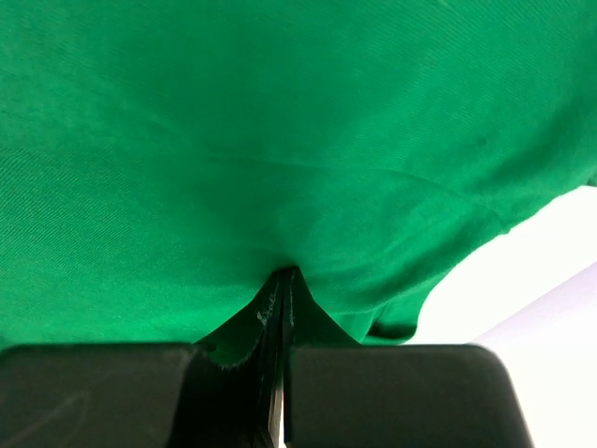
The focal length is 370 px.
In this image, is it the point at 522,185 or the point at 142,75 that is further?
the point at 522,185

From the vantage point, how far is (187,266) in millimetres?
138

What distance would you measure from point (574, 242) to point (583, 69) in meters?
0.133

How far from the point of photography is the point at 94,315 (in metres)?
0.148

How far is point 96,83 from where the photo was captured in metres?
0.084

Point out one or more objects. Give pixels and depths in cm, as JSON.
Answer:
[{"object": "green cloth", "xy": [281, 121], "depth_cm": 10.0}]

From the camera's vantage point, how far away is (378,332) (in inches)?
9.45

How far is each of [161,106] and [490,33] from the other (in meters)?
0.088

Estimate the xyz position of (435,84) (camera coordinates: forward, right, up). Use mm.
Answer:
(104, 38, 39)

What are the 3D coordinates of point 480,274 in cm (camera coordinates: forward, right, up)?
(21.3, 10.5, -2.9)

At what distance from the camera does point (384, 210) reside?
0.136 m

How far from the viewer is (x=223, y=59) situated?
3.36 inches

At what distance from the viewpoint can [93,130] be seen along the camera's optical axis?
0.093 meters

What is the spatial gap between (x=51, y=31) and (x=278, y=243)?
0.089m

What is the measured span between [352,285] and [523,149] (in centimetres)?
8.7

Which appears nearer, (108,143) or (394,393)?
(394,393)

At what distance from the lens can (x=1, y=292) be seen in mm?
126

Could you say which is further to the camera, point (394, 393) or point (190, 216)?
point (190, 216)
